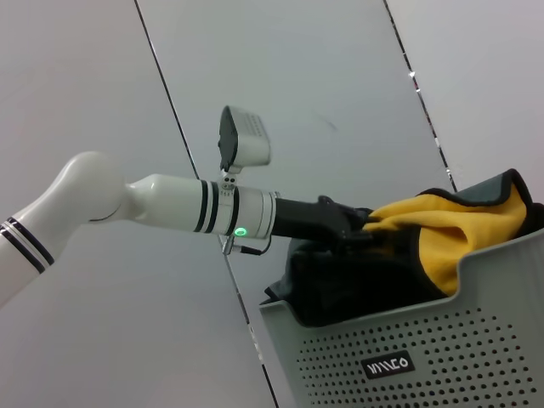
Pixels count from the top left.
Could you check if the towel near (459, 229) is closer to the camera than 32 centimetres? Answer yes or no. no
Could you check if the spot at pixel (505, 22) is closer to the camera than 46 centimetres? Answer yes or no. no
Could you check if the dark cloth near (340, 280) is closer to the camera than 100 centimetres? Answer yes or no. yes
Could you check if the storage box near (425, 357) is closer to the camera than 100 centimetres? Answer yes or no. yes
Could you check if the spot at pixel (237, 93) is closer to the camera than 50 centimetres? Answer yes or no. no
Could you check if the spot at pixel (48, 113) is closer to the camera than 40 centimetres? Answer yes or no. no
